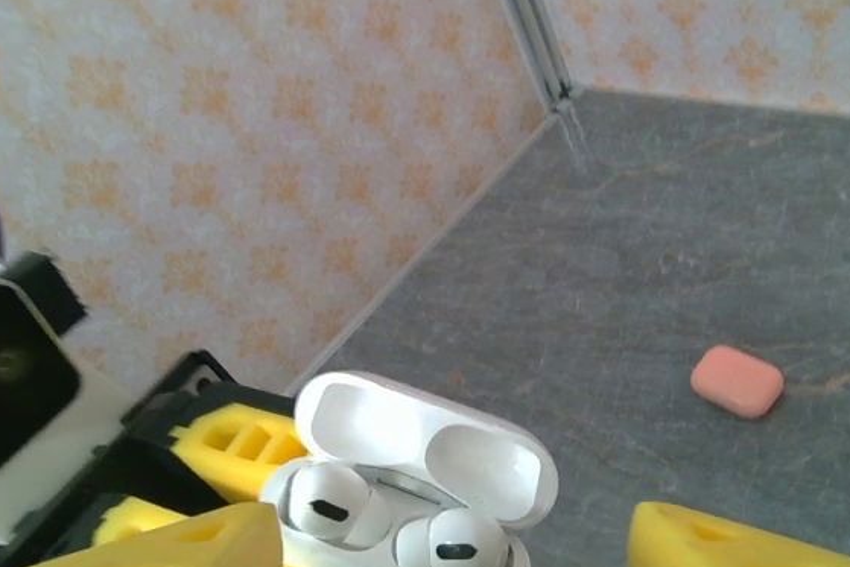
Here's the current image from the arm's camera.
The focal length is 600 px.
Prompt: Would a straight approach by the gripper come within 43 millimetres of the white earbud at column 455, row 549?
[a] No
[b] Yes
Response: [b]

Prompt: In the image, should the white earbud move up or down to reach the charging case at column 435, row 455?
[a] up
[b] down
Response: [a]

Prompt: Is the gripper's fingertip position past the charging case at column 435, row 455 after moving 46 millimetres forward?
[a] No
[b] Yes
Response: [b]

